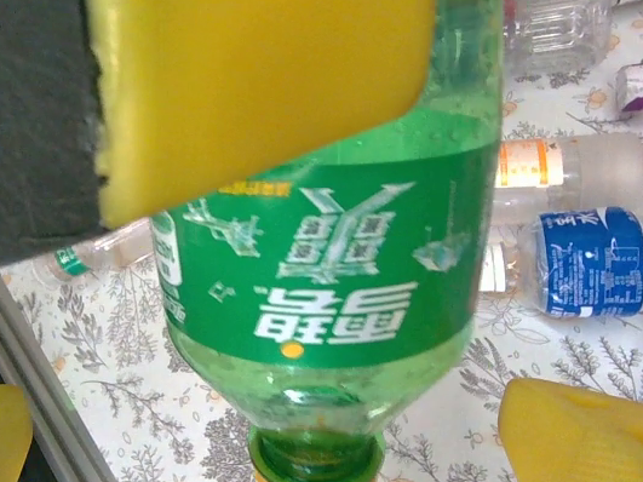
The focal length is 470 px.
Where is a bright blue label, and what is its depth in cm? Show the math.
Location: (592, 247)
Edges: (590, 211), (590, 315)
Size in pixels = 315 - 211 = 104 px
Real size ≈ 6.0 cm
Distance from the camera = focal length × real size / size in pixels = 470 × 6.0 / 104 = 27.1 cm
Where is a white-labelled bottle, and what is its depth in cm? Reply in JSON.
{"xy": [127, 245], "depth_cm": 45.3}
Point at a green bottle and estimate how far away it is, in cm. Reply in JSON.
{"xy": [319, 280], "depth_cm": 6.8}
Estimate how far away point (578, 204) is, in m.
0.292
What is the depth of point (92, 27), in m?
0.043
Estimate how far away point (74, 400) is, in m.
0.412
